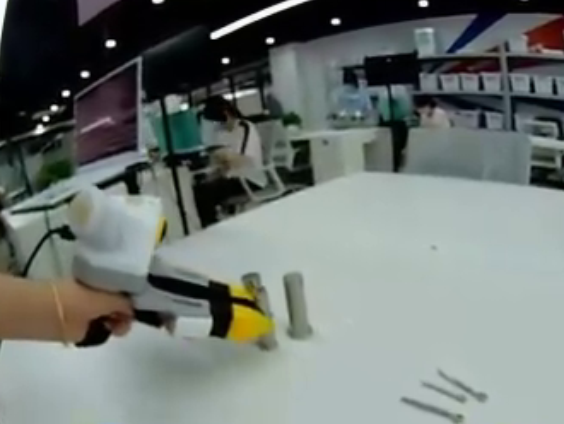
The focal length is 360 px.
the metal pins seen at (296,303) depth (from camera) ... 34 centimeters.
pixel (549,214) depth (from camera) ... 62 centimeters.
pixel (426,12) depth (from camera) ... 500 centimeters.
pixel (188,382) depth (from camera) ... 29 centimeters.
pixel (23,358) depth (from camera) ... 35 centimeters.
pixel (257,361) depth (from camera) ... 31 centimeters.
